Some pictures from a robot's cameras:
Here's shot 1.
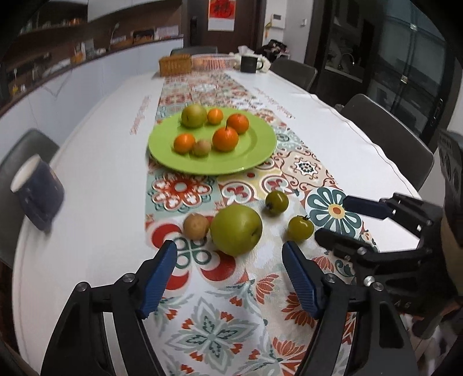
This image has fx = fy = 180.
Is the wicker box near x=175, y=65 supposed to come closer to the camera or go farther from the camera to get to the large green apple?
closer
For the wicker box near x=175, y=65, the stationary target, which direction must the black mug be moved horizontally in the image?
left
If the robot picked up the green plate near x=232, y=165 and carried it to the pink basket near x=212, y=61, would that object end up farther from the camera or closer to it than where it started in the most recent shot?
farther
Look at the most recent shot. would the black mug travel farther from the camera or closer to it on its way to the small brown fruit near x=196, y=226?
closer
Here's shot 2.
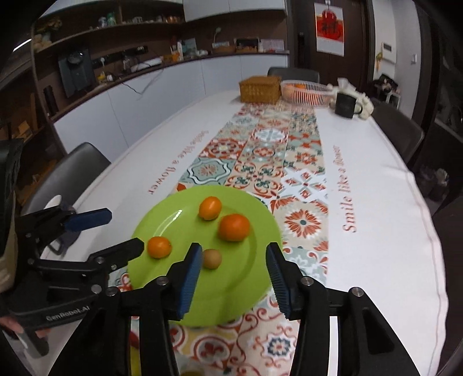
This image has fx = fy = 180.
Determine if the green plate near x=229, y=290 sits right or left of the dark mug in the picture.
left
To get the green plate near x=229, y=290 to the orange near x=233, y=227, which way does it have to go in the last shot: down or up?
up
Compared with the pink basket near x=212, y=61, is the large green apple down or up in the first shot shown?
down
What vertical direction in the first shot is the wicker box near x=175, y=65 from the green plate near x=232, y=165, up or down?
up
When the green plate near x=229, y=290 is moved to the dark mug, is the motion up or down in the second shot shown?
up
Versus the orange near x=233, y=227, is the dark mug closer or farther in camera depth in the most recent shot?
farther
